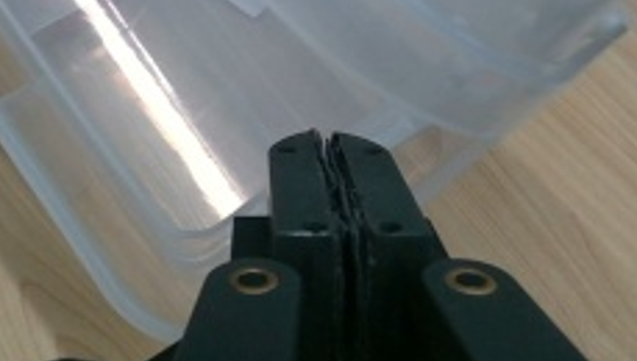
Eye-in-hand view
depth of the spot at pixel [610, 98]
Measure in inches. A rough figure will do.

14 inches from the camera.

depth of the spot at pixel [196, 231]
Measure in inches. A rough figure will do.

10 inches from the camera.

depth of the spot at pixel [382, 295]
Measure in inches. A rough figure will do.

3 inches from the camera.

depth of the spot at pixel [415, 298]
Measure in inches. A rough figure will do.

3 inches from the camera.

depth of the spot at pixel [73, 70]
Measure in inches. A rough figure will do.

10 inches from the camera.

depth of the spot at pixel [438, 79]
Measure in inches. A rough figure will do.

12 inches from the camera.

